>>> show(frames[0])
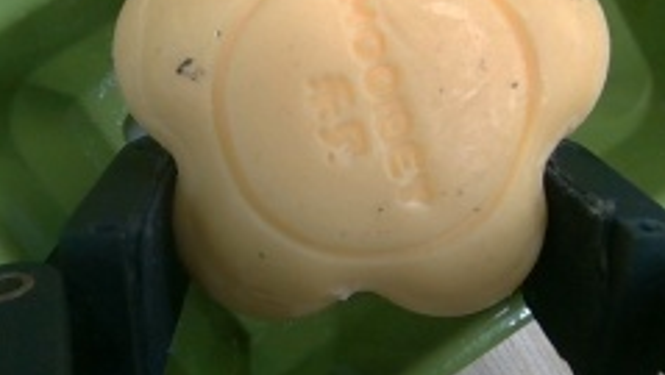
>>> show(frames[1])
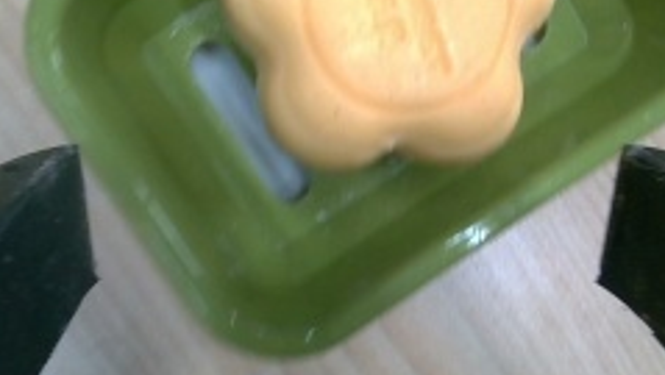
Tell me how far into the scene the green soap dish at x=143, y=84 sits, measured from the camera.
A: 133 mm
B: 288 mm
A
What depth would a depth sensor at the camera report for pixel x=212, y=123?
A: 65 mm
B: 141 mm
B
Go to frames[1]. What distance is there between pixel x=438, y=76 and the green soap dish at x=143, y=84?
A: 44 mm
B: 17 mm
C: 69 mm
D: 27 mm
C
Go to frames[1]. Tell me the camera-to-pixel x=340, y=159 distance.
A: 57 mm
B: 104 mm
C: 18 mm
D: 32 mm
B
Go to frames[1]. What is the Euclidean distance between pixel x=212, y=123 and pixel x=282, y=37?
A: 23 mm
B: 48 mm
B
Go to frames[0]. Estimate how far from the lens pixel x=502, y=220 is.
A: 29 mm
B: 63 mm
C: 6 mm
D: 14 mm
B
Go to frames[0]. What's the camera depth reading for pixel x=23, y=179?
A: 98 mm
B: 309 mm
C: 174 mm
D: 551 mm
A
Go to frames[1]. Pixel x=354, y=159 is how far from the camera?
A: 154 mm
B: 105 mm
B
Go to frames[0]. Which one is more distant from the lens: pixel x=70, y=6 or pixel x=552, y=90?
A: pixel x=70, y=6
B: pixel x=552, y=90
A
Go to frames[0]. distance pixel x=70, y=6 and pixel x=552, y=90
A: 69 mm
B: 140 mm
A
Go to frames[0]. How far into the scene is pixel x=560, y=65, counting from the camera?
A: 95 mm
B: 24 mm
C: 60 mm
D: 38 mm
C
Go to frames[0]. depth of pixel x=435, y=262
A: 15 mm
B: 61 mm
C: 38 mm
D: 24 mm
B
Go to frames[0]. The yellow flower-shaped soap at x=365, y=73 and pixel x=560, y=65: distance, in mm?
21 mm.
